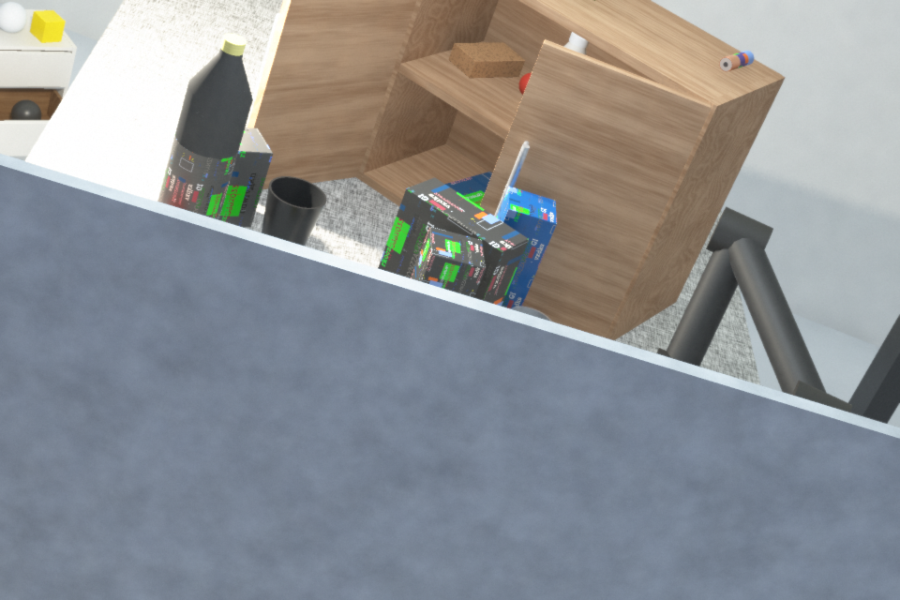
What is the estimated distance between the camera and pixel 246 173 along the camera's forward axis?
2.189m

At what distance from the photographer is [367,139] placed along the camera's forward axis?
2.436m

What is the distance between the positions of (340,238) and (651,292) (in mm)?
475

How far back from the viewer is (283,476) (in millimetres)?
1624

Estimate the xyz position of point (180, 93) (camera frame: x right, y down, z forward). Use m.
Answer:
(-0.440, -0.337, 2.523)

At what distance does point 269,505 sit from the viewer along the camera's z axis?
1.646 meters

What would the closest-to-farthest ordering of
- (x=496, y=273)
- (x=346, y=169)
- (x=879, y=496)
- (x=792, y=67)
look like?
(x=879, y=496), (x=496, y=273), (x=346, y=169), (x=792, y=67)

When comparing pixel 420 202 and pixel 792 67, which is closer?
pixel 420 202

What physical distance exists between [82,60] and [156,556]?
3.064m

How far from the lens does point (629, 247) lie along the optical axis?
2.202 m

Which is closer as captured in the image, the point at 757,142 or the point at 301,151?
the point at 301,151

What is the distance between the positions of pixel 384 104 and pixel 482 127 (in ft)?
0.815

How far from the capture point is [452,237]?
6.486 feet

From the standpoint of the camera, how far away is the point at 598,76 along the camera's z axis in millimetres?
2086

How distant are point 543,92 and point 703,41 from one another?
319 millimetres

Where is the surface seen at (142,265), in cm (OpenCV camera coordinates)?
(-29.7, -3.3, 149.5)

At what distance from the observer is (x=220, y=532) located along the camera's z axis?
166.8cm
